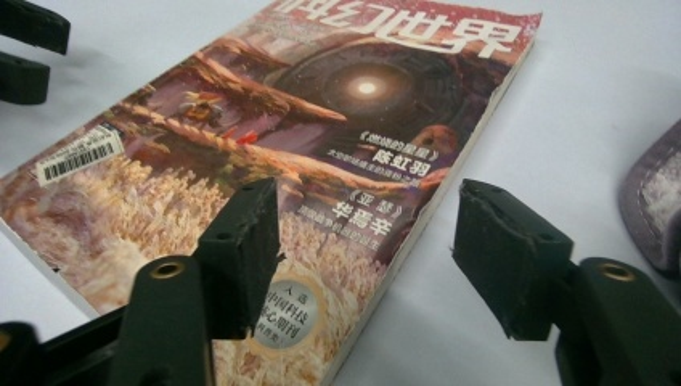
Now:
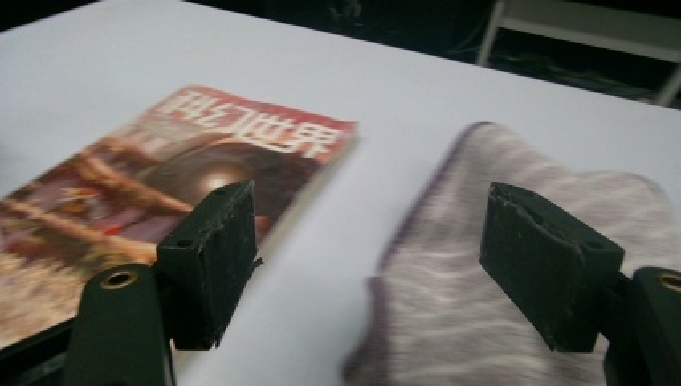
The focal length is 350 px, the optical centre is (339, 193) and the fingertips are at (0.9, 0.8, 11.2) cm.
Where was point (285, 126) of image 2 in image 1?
[438, 23]
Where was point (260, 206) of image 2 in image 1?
[435, 114]
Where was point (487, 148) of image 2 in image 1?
out of view
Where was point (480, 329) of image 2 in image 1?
out of view
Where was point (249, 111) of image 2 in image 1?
[386, 9]
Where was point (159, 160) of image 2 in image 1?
[288, 62]
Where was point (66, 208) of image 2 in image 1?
[190, 113]
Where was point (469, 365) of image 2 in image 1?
out of view
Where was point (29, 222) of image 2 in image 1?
[153, 128]
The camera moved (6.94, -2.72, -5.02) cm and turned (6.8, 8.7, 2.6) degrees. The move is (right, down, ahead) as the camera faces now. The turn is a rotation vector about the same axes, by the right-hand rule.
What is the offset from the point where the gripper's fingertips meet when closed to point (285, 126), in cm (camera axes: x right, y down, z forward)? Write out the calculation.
Same point in image 1: (438, 23)
Lens distortion: small
Without the rotation = (438, 23) rotated by (-6.8, -8.7, -2.6) degrees = (373, 73)
Disparity in x = 373 - 285 = 88 px
Pixels from centre = 373 - 339 = 34 px
Depth = (focal length × move right - pixels from centre × move ahead) / disparity = (350 × 6.94 - 34 × (-5.02)) / 88 = (2429 - (-170.68)) / 88 = 2599.68 / 88 = 29.5 cm
Right of the camera = (x - centre x) × depth / focal length = (285 - 339) × 29.5 / 350 = -4.6 cm
Down from the camera = (y - centre y) × depth / focal length = (126 - 193) × 29.5 / 350 = -5.6 cm
Offset = (right, down, depth) - fingertips = (-4.6, -5.6, 29.5) - (0.9, 0.8, 11.2) = (-5.5, -6.4, 18.3) cm
If I closed now, would that point be between the fingertips? no
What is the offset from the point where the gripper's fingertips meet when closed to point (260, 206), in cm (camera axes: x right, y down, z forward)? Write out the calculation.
Same point in image 1: (435, 114)
Lens distortion: small
Without the rotation = (435, 114) rotated by (-6.8, -8.7, -2.6) degrees = (376, 155)
Disparity in x = 376 - 260 = 116 px
Pixels from centre = 376 - 339 = 37 px
Depth = (focal length × move right - pixels from centre × move ahead) / disparity = (350 × 6.94 - 37 × (-5.02)) / 116 = (2429 - (-185.74)) / 116 = 2614.74 / 116 = 22.5 cm
Right of the camera = (x - centre x) × depth / focal length = (260 - 339) × 22.5 / 350 = -5.1 cm
Down from the camera = (y - centre y) × depth / focal length = (206 - 193) × 22.5 / 350 = 0.8 cm
Offset = (right, down, depth) - fingertips = (-5.1, 0.8, 22.5) - (0.9, 0.8, 11.2) = (-6.0, 0.0, 11.3) cm
If I closed now, would that point be between the fingertips? no
